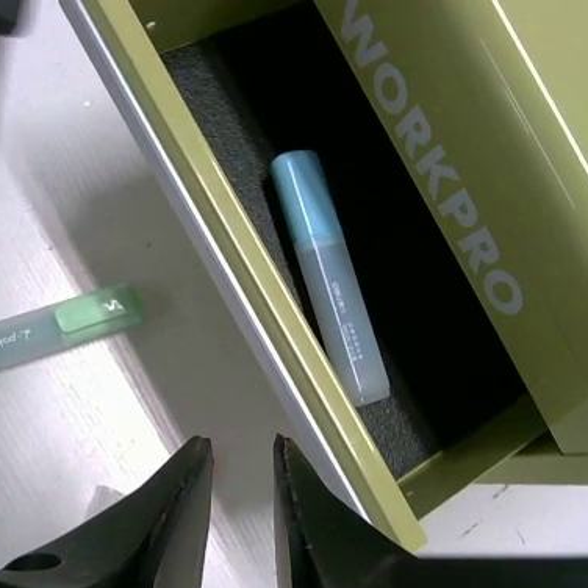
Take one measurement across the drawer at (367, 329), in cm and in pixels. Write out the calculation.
Physical size ~ 23.5 cm
Opposite edges: (207, 38), (456, 492)
Size in the image = sqrt((456 - 207)**2 + (492 - 38)**2) = 518 px
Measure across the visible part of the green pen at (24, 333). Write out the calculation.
Physical size ~ 2.5 cm
Opposite edges: (19, 314), (33, 361)
Size in the image = sqrt((33 - 19)**2 + (361 - 314)**2) = 49 px
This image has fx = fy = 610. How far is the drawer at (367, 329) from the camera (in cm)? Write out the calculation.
Distance from the camera = focal length * physical size / size in the image = 610 * 23.5 / 518 = 27.7 cm
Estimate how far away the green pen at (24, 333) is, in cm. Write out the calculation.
Distance from the camera = focal length * physical size / size in the image = 610 * 2.5 / 49 = 31.1 cm
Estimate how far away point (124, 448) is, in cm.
33.1
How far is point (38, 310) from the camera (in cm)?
32.1
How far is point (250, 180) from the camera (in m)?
0.28
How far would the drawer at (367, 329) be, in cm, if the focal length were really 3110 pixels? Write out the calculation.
Distance from the camera = focal length * physical size / size in the image = 3110 * 23.5 / 518 = 141.1 cm
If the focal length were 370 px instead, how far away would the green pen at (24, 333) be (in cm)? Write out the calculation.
Distance from the camera = focal length * physical size / size in the image = 370 * 2.5 / 49 = 18.9 cm
